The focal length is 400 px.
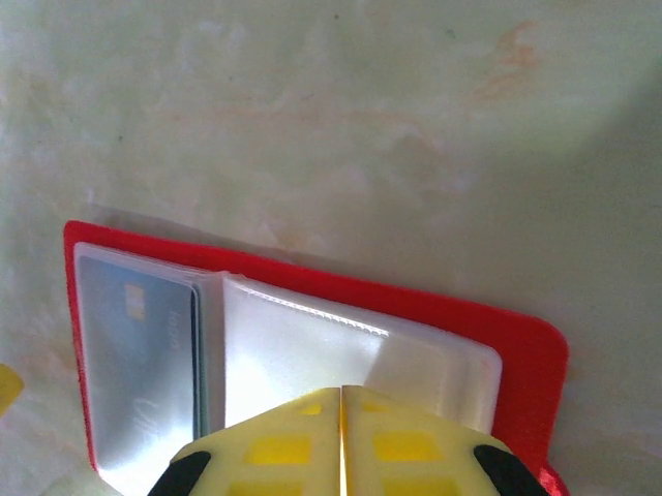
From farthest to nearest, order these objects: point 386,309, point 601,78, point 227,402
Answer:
1. point 227,402
2. point 386,309
3. point 601,78

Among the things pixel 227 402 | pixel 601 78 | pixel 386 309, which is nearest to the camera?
pixel 601 78

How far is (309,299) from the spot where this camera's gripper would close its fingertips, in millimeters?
26

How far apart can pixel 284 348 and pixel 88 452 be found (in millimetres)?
143

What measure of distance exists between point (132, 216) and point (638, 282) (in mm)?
139

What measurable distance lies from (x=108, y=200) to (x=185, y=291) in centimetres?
5.6

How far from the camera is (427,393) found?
8.5 centimetres

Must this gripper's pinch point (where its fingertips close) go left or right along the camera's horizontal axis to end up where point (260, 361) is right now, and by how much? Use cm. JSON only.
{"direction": "left", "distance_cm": 2.1}

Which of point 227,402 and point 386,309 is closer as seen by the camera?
point 386,309

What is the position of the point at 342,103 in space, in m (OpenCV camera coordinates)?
(0.002, -0.033, 0.092)

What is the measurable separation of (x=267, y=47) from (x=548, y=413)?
10.3 centimetres

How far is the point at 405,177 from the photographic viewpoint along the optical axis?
8.7cm

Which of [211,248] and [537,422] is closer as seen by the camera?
[537,422]

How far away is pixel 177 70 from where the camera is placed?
11.4cm

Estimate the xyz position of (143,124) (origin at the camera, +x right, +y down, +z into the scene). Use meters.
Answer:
(-0.060, -0.039, 0.125)

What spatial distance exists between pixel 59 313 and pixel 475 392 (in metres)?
0.17

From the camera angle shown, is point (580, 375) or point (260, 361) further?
point (260, 361)

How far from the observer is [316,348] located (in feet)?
0.32

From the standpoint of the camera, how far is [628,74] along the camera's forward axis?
0.217 ft

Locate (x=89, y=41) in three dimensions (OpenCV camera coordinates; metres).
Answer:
(-0.081, -0.068, 0.131)

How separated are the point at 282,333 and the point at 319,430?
0.113 feet

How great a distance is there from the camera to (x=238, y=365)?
11.1cm

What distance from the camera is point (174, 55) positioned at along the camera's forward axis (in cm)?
11.4

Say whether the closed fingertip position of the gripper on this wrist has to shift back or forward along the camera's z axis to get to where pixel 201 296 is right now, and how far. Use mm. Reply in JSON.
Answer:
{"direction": "forward", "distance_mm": 17}

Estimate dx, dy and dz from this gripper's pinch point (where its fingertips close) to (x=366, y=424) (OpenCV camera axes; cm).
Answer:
(0.4, -0.5, -2.1)

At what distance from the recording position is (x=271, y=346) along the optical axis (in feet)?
0.34

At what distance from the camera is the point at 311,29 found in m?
0.09
